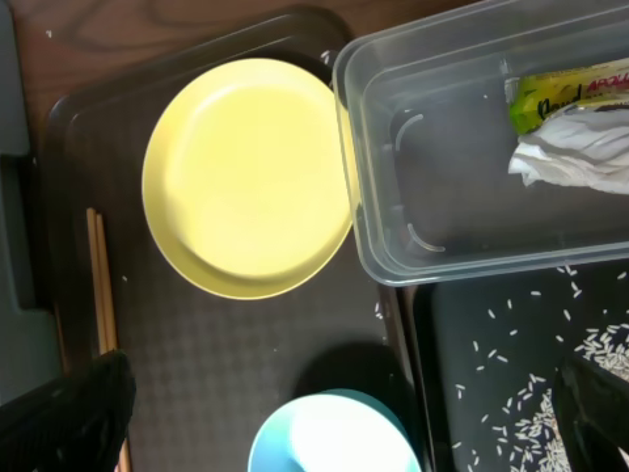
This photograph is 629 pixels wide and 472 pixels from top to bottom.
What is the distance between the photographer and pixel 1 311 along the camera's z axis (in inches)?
14.77

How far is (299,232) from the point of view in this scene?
335mm

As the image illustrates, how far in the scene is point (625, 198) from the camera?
10.27 inches

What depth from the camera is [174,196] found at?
1.211 feet

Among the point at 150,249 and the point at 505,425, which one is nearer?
the point at 505,425

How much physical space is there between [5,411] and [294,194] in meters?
0.277

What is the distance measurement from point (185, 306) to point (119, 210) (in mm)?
108

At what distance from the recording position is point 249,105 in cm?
35.2

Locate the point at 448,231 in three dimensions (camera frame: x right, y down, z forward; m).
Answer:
(0.096, -0.003, 0.297)

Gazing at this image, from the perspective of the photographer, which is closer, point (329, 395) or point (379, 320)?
point (329, 395)

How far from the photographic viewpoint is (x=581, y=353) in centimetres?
27.2

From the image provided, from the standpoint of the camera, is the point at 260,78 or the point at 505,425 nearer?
the point at 505,425

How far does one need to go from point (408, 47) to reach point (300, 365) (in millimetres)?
241

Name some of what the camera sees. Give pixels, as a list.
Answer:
- clear tub (448, 156)

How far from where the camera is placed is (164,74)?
38.0 centimetres

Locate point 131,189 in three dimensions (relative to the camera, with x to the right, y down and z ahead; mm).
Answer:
(-163, -42, 388)

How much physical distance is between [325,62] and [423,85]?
0.272 feet

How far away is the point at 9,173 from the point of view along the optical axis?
1.344 feet
